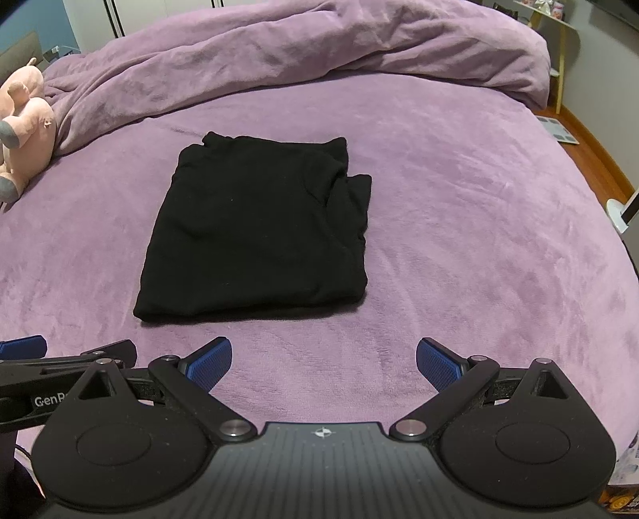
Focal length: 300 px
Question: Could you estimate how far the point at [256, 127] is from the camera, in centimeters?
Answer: It's 43.7 cm away.

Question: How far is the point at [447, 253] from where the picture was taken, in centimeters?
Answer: Roughly 27.9 cm.

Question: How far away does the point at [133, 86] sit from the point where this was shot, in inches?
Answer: Approximately 19.0 in.

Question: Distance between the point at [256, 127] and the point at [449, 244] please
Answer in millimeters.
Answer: Somewhere around 349 mm.

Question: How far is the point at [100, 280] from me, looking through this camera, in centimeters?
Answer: Roughly 30.4 cm.

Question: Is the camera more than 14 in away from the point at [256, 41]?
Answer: yes

